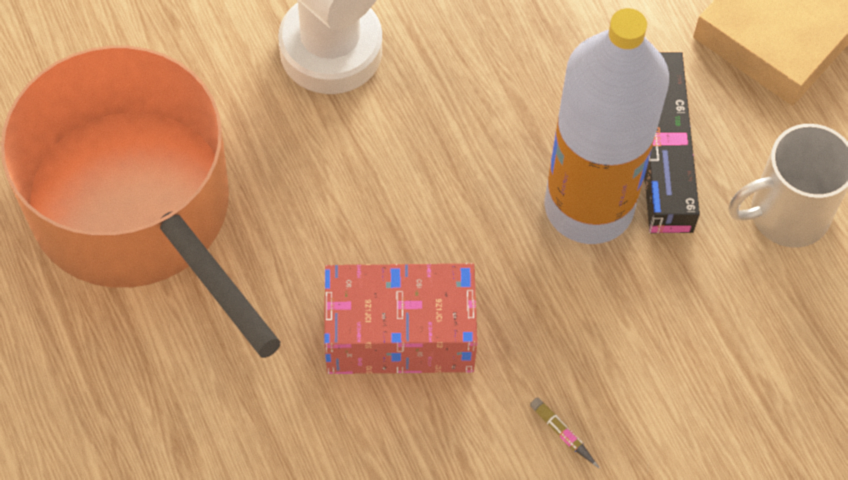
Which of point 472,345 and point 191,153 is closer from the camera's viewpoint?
point 472,345

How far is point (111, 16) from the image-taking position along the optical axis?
1.77 m

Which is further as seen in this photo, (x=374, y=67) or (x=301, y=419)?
(x=374, y=67)

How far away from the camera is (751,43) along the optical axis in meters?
1.72

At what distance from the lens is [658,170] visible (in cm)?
165.6

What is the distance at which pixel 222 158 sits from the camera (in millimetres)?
1593

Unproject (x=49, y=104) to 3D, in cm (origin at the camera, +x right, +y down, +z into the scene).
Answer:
(-35.6, -12.9, 164.6)

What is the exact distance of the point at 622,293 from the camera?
5.381 feet

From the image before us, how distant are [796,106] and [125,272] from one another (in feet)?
2.24

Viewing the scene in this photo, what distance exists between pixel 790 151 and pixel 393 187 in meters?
0.38

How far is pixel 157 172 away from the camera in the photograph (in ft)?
5.53

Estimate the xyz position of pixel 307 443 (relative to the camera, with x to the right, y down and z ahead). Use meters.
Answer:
(-0.105, 0.184, 1.567)

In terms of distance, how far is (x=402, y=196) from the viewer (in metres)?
1.68

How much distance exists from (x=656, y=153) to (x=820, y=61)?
0.657 feet

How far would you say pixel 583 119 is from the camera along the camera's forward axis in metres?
1.48

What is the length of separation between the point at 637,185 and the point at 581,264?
10.6 cm
